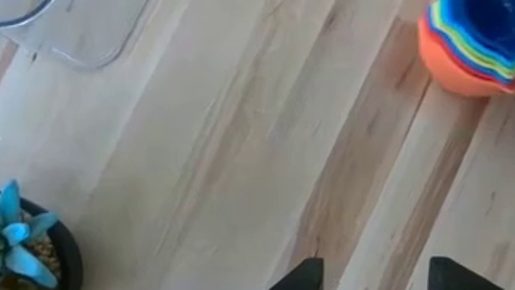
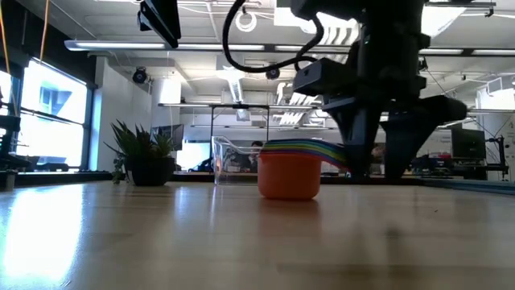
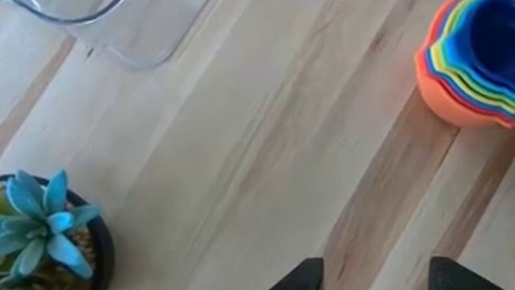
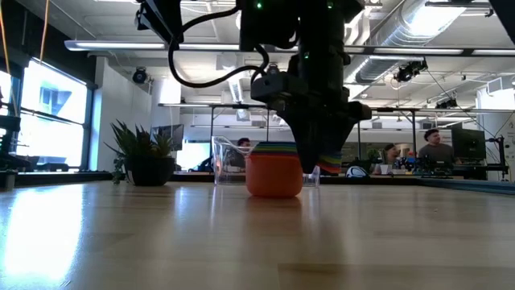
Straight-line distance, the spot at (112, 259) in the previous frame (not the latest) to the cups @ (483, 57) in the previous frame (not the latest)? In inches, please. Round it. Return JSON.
{"estimate_in": 10}

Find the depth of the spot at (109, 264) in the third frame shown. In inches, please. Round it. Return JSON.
{"estimate_in": 12}

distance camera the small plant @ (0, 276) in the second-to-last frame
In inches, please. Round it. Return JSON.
{"estimate_in": 11}

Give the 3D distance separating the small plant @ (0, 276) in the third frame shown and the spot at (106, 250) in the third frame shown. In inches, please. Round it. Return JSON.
{"estimate_in": 2}

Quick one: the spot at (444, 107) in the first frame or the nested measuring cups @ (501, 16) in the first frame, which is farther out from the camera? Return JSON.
{"estimate": "spot at (444, 107) in the first frame"}

